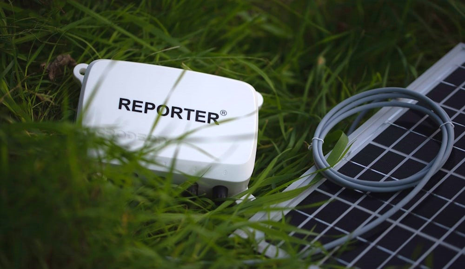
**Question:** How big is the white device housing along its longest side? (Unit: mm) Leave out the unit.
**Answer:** 177

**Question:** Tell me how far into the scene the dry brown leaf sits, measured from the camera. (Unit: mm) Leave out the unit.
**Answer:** 710

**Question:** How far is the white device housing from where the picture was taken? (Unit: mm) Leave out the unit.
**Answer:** 624

